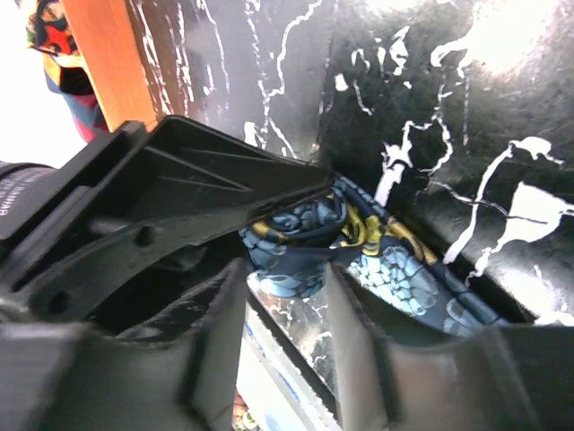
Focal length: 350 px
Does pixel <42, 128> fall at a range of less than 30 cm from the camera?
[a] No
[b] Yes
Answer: a
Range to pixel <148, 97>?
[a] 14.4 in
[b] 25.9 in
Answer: a
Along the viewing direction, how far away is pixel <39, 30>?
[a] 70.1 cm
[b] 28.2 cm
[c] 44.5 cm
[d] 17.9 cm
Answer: b
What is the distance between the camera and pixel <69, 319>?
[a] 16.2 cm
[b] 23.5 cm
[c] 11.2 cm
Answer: c
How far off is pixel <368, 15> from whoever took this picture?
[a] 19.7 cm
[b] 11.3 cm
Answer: b
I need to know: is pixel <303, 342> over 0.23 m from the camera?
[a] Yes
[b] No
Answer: a
